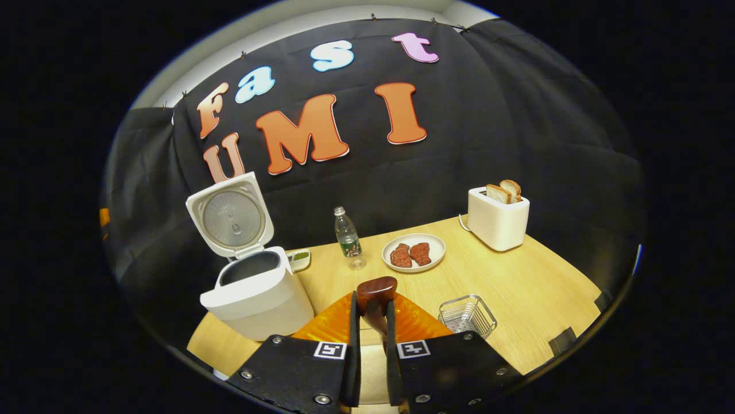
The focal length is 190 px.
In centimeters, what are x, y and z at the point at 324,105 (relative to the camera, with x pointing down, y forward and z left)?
(-47.4, 60.7, 17.9)

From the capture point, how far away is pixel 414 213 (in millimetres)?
780

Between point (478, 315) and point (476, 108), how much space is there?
87.0cm

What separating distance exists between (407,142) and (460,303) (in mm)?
644

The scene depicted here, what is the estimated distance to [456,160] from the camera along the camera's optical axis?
2.276 ft

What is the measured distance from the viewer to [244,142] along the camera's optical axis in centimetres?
64.4

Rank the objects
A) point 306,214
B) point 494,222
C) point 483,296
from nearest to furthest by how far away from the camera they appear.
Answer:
1. point 483,296
2. point 494,222
3. point 306,214

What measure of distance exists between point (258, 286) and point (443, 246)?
50.7cm

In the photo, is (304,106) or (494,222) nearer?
(494,222)

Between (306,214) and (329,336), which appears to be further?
(306,214)

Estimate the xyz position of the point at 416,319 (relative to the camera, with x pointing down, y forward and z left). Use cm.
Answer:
(7.2, 8.6, -2.8)

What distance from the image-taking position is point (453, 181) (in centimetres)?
72.8

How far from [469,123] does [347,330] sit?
0.870 m

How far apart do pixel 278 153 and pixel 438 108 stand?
704 mm

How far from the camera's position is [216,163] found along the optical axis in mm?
672

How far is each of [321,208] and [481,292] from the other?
0.680 m

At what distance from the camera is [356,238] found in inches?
21.73

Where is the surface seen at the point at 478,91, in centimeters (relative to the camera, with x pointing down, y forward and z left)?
(-62.9, 56.1, -50.7)

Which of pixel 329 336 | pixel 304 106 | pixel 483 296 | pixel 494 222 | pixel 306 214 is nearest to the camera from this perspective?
pixel 329 336

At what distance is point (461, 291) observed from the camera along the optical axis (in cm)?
35.0

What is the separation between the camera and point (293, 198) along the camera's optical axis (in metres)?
0.752

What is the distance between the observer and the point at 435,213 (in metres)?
0.781

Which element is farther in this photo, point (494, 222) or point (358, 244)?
point (358, 244)
